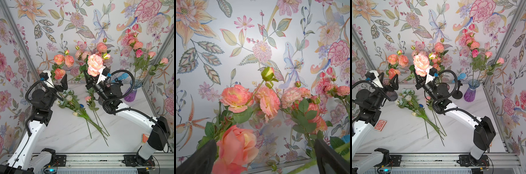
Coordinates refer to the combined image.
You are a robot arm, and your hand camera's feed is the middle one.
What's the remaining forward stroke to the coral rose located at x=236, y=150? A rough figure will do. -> 0.04 m
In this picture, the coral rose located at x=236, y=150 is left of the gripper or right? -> Left
